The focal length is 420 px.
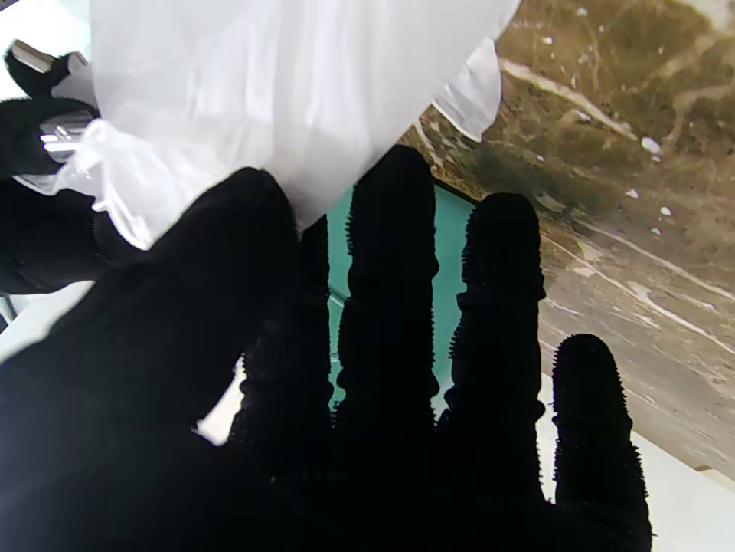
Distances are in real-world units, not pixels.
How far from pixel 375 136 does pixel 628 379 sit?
33.3 centimetres

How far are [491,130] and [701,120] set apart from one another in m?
0.080

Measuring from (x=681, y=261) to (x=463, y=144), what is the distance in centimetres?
10.6

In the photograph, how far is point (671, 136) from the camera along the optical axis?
0.417ft

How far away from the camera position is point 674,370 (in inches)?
10.36

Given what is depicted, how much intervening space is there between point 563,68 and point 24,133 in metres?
0.159

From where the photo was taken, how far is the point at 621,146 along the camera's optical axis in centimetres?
14.2

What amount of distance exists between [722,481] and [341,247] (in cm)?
48.1

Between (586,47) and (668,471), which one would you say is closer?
(586,47)

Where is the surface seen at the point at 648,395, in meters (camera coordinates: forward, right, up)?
(0.337, 0.225, -0.096)

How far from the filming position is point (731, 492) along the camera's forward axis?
0.425 metres

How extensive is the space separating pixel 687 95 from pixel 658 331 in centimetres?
16.4

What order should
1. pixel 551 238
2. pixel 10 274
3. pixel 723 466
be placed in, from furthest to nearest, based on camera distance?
1. pixel 723 466
2. pixel 551 238
3. pixel 10 274

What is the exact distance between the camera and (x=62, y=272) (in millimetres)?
154

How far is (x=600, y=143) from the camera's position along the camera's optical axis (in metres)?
0.148

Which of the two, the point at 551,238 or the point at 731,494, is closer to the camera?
the point at 551,238

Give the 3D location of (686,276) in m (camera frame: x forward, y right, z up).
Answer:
(0.177, 0.134, 0.000)

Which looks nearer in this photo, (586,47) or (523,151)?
(586,47)

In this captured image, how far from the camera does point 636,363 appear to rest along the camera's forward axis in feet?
0.973

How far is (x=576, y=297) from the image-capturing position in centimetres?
27.1

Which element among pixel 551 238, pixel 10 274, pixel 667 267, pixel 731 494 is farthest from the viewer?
pixel 731 494

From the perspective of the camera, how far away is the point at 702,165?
0.419ft

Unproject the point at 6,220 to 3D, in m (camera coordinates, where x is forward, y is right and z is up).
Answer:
(0.146, -0.129, 0.020)
